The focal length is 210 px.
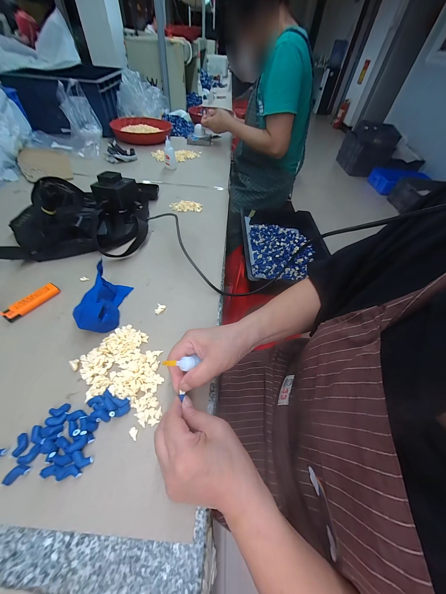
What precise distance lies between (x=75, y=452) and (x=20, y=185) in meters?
0.747

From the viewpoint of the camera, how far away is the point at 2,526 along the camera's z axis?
0.200 metres

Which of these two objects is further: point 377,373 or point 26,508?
point 26,508

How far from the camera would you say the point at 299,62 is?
69.4 centimetres

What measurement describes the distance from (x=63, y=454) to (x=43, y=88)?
1.271 metres

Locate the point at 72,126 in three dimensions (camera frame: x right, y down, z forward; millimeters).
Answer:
(-604, -685, 859)

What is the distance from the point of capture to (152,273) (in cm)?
41.9

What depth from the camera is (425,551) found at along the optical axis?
0.406 feet

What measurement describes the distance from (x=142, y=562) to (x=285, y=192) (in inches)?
44.76

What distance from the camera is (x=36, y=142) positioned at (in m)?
0.766

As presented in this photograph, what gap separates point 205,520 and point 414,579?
16.5 centimetres

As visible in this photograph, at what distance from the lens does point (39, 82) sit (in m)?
0.814

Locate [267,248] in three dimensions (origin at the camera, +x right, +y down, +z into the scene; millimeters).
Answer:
(172, -189, 837)

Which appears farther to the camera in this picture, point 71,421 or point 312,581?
point 71,421

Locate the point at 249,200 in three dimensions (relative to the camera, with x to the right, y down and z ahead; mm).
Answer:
(120, -445, 985)

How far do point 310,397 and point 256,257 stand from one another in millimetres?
654

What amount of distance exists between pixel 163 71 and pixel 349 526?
204.5 centimetres

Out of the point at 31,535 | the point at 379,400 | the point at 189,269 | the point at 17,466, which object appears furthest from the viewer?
the point at 189,269

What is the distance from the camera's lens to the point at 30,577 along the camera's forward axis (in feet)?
0.599

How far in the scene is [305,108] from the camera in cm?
78.2

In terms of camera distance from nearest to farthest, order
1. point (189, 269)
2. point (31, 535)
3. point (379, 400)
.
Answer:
point (379, 400)
point (31, 535)
point (189, 269)

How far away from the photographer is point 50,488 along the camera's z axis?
216 millimetres

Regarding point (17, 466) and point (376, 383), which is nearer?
point (376, 383)
